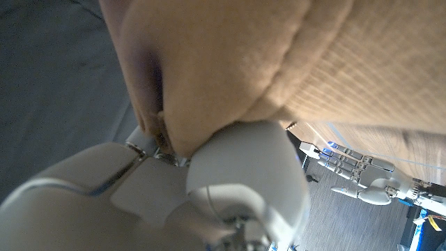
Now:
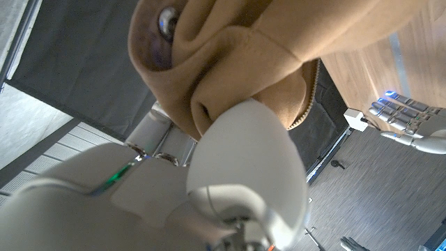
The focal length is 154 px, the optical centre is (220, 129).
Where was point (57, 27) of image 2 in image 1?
out of view
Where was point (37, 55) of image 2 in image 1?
out of view
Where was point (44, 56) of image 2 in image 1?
out of view
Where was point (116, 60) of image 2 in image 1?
[52, 160]
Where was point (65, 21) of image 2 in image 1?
out of view
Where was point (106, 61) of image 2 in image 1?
[40, 163]
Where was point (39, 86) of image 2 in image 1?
out of view
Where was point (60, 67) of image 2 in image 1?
out of view
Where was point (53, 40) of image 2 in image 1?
out of view
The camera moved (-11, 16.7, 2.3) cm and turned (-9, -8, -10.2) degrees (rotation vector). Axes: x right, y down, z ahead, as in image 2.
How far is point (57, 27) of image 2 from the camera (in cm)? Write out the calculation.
Same point in image 1: out of view, so can't triangulate
Depth ≈ 55.8 cm
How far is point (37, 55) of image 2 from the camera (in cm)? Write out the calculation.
Same point in image 1: out of view, so can't triangulate
Depth ≈ 58.5 cm
